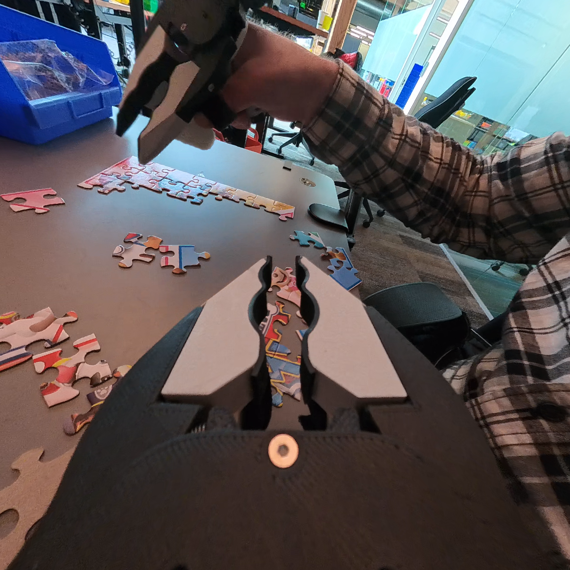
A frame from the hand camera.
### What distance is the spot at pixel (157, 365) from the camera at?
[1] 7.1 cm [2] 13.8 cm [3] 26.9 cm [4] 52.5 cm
1

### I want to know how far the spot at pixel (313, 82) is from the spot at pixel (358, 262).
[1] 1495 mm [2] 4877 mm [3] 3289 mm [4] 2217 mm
1

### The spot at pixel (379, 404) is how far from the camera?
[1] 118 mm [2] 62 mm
2

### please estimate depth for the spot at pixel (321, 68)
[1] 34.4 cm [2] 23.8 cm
2

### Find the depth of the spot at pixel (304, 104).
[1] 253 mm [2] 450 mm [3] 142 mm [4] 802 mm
1

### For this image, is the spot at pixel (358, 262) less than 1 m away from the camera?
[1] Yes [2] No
2

